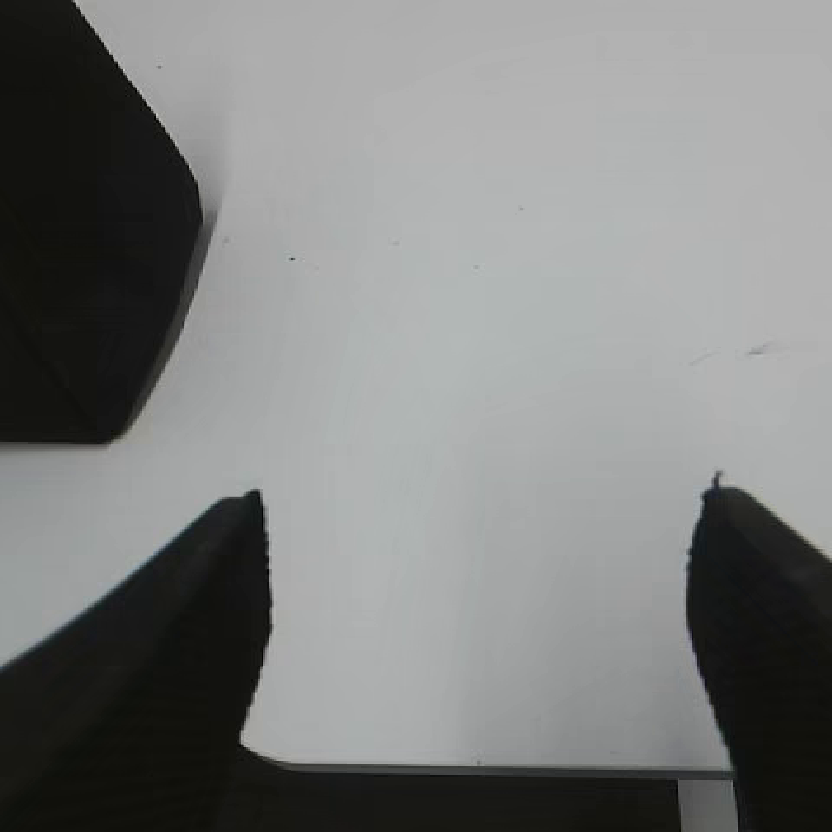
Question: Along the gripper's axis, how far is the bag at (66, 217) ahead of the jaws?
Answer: The bag at (66, 217): 245 millimeters.

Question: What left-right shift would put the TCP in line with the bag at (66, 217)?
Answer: Approximately 161 millimeters to the left.

